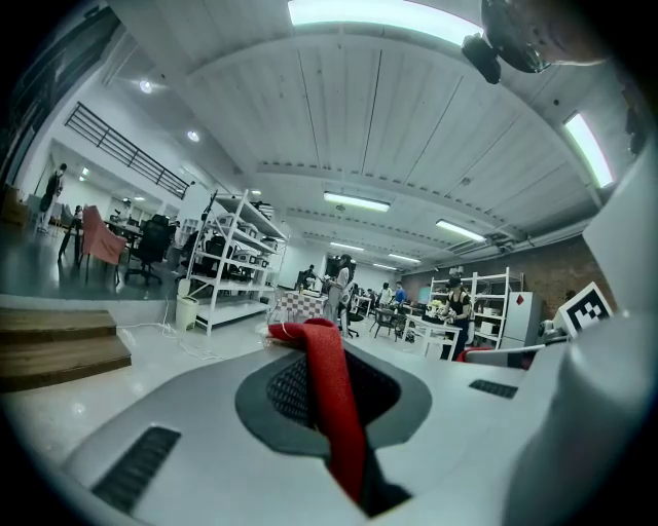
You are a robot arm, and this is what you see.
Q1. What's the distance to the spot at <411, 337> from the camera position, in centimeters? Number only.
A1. 353.7

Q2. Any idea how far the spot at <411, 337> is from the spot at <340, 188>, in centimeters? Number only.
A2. 402.3

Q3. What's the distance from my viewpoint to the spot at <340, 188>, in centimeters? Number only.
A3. 295.4

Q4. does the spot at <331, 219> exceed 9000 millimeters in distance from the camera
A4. no

